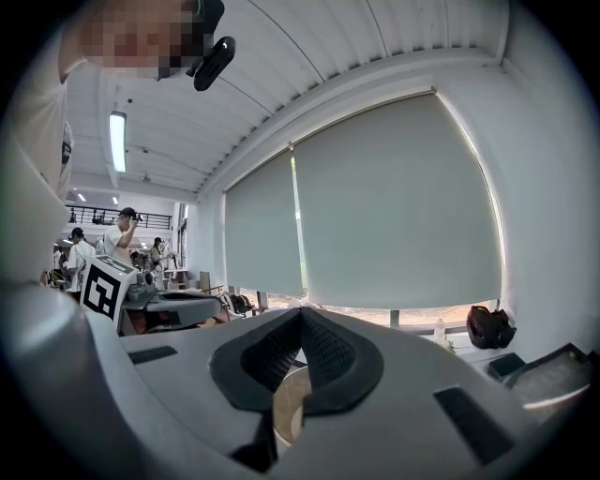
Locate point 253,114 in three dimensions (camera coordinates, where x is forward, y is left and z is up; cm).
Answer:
(144.9, 62.0, 160.5)

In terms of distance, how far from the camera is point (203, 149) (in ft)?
6.029

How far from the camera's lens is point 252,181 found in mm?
2123

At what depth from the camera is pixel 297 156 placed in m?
1.628

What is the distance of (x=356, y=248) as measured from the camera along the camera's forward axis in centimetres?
119.1

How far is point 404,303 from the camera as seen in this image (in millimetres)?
923

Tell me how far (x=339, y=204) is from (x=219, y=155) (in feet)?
7.367

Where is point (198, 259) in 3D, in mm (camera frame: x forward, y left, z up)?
(2919, 2447, -506)

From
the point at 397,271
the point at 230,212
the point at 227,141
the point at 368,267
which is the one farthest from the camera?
the point at 230,212

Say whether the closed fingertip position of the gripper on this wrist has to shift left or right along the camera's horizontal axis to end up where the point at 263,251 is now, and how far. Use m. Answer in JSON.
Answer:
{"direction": "left", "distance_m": 0.493}

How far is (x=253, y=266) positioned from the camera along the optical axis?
197.1cm

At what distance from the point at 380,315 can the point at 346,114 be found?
2.146 metres

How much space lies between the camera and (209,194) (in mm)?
2724

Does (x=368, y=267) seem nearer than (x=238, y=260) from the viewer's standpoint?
Yes

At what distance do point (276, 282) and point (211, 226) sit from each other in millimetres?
1820

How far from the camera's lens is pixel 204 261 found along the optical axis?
2.652 m

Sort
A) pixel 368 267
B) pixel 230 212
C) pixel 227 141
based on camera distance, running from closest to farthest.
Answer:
pixel 368 267
pixel 227 141
pixel 230 212

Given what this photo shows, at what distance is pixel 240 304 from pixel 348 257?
1.402 metres

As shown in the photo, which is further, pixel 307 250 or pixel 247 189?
pixel 247 189

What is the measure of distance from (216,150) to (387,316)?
3.267m

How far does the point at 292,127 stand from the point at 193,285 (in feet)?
12.510

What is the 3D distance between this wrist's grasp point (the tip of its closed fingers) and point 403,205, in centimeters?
124.6

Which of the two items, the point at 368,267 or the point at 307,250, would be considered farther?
the point at 307,250

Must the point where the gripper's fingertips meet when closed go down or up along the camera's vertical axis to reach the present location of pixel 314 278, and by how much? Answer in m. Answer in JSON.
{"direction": "down", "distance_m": 0.365}

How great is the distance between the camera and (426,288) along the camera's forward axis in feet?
2.763

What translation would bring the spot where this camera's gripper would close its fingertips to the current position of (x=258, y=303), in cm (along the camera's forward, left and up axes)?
(184.9, 63.3, -92.2)

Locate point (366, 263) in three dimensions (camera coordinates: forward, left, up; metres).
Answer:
(1.135, -0.552, -0.221)
